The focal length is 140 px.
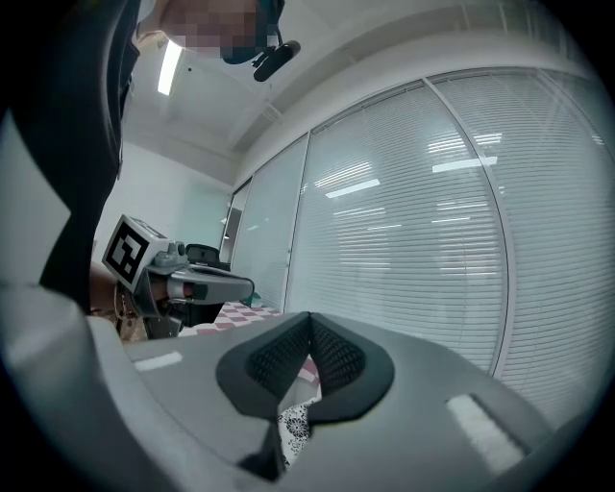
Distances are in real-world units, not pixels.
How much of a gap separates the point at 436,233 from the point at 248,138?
376.8 cm

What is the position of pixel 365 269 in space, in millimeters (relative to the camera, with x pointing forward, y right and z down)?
(621, 264, 135)

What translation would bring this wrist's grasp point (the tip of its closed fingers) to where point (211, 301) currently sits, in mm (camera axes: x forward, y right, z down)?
(28, -99, 15)

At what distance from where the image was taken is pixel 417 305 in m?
0.434

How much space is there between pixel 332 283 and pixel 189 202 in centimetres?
288.3

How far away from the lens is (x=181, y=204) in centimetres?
205.6

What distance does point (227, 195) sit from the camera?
8.954 ft

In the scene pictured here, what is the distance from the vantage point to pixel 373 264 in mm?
601

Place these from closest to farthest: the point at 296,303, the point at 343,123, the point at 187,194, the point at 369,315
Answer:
1. the point at 369,315
2. the point at 296,303
3. the point at 343,123
4. the point at 187,194

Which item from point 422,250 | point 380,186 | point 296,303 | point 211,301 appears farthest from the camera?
point 296,303

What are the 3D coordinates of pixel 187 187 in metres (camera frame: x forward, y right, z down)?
(2.160, -2.268, -0.986)

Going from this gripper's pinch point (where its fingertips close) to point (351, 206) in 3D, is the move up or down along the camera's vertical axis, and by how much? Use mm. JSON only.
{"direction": "up", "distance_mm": 240}

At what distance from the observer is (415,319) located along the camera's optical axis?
423 mm

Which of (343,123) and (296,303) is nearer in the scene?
(296,303)

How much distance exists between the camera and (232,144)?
9.024ft

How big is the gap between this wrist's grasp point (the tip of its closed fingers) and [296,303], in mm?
818

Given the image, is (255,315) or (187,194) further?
(187,194)

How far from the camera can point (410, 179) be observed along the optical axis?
558mm

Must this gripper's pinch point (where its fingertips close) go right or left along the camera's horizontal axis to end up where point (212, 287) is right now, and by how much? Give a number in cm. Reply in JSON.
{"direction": "left", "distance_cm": 9.6}

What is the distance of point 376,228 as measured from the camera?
0.633 metres

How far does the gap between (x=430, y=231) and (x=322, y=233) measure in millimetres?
553

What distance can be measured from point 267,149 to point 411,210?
7.440 ft

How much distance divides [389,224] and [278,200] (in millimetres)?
1009

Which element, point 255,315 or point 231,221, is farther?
point 231,221

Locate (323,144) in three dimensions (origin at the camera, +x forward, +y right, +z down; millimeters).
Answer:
(1079, 132, -807)

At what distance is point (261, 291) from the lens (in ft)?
3.631

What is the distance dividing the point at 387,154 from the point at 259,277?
4.195ft
